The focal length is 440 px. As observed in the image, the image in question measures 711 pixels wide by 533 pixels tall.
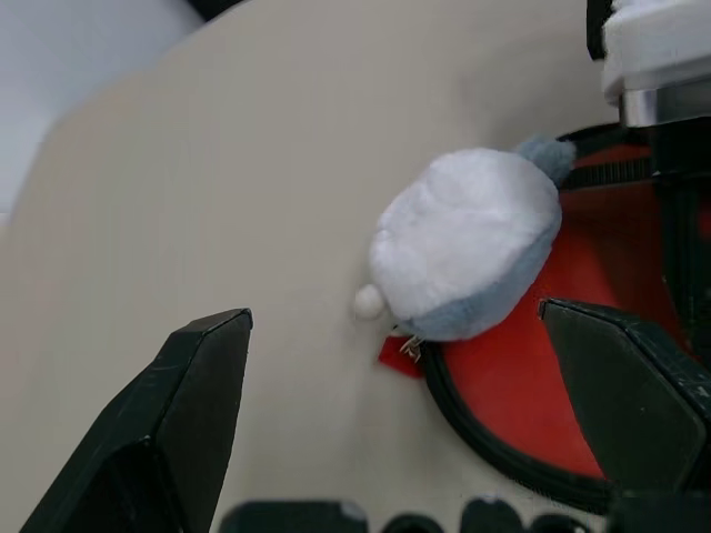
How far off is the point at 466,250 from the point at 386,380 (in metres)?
0.094

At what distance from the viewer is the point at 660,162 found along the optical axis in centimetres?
13.7

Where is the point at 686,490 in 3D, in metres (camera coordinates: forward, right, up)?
(0.062, 0.047, -0.031)

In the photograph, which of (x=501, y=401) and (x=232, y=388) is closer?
(x=232, y=388)

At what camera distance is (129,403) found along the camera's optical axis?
0.063 meters

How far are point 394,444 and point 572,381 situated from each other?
0.442 feet

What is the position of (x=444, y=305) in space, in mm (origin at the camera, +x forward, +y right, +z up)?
(162, 33, -13)

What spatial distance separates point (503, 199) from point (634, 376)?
0.318ft

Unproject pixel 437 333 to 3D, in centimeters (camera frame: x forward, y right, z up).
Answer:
(17.3, 3.2, -2.5)

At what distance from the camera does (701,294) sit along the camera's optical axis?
0.137m

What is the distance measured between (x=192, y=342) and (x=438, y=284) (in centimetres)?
10.5

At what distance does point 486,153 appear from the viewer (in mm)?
169

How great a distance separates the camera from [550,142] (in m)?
0.189

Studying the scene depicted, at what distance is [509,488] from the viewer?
18.2 centimetres

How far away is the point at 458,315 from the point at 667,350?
0.095 metres

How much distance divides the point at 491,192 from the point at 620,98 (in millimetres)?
59

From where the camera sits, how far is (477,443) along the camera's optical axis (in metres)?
0.182

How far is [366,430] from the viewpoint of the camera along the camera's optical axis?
0.217 meters

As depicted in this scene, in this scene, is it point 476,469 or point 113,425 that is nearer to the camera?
point 113,425

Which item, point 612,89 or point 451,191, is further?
point 451,191

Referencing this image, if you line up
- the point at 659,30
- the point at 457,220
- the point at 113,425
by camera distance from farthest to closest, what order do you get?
1. the point at 457,220
2. the point at 659,30
3. the point at 113,425

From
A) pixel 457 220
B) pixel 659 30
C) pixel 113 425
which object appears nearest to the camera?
pixel 113 425

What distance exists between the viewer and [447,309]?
0.162 metres
